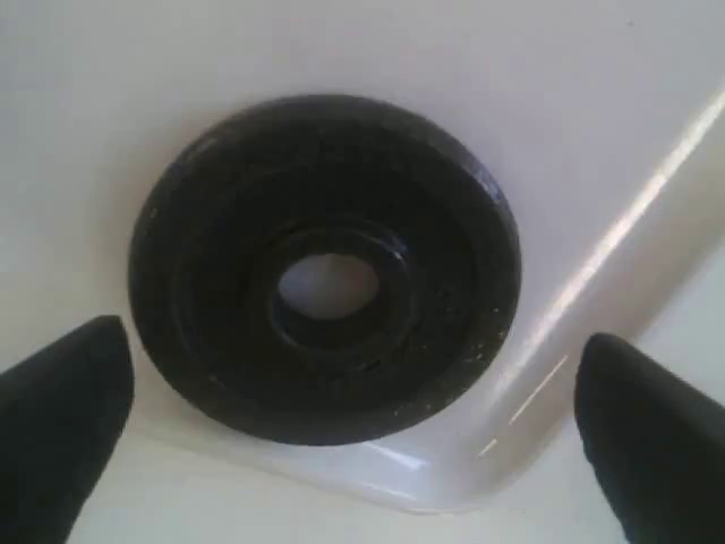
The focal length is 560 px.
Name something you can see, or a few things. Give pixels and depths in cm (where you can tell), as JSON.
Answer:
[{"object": "black plate", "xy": [330, 266], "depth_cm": 13.9}, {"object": "tray", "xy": [453, 482]}]

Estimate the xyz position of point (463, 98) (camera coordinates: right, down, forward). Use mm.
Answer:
(23, -34, 125)

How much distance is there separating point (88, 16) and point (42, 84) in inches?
0.68

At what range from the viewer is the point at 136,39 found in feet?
0.38

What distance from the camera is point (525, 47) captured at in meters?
0.12

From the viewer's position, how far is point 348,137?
0.382 feet

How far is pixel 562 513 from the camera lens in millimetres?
178

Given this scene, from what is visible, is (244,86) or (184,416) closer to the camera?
(244,86)

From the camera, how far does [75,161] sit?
0.401 ft

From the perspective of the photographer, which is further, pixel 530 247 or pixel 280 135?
pixel 530 247

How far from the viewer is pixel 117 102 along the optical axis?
11.9 centimetres

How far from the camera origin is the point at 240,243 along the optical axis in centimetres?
12.4

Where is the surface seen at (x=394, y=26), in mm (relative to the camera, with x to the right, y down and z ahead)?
(7, -47, 119)

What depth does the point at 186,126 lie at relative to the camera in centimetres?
12.1

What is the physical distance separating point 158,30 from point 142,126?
2.0 centimetres

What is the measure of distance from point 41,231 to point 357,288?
7.4 cm

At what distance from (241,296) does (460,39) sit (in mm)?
75

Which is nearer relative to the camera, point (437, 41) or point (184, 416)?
point (437, 41)
